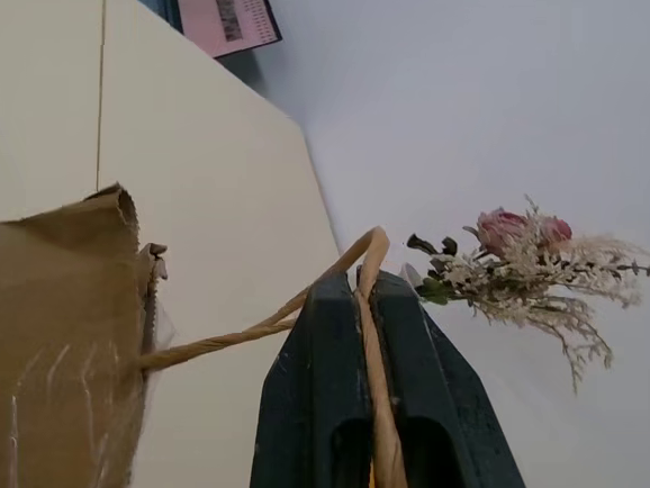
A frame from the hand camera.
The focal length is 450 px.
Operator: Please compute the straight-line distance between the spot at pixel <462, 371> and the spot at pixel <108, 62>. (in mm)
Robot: 506mm
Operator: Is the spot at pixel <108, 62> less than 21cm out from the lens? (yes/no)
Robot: No
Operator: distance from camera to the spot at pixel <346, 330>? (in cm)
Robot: 7cm
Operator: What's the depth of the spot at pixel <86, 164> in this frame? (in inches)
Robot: 14in
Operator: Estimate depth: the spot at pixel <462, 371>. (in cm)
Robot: 7cm
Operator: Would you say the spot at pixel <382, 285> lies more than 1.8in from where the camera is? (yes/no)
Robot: Yes
